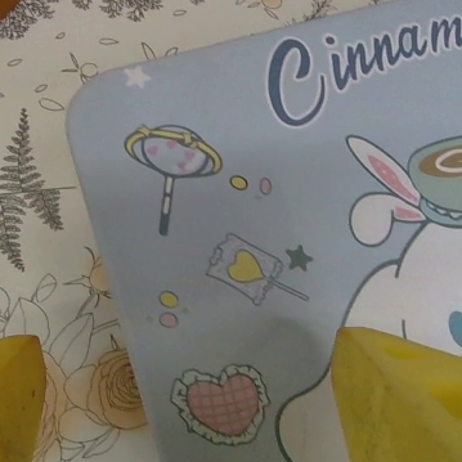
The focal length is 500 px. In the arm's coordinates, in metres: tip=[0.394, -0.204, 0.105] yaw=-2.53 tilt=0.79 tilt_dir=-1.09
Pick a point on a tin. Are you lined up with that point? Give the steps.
Tin: at (342, 237)
Going straight down, the gripper lands at: (183, 355)
Offset right in the image ≈ 0.035 m
Offset up in the image ≈ 0.024 m
Image right, in the arm's axes = (cos(yaw), sin(yaw)) = (cos(-2.53), sin(-2.53)) = (-0.819, -0.574)
Image up, in the arm's axes = (-sin(yaw), cos(yaw)) = (0.574, -0.819)
Move = offset right * image right + offset up * image up = 0.035 * (-0.819, -0.574) + 0.024 * (0.574, -0.819) = (-0.015, -0.040) m
Target = tip + move = (0.394, -0.204) + (-0.015, -0.040) = (0.379, -0.244) m
Length of the move = sqrt((-0.015)^2 + (-0.040)^2) = 0.043 m
Lined up (within 0.02 m)? 0.043 >= 0.02, so no
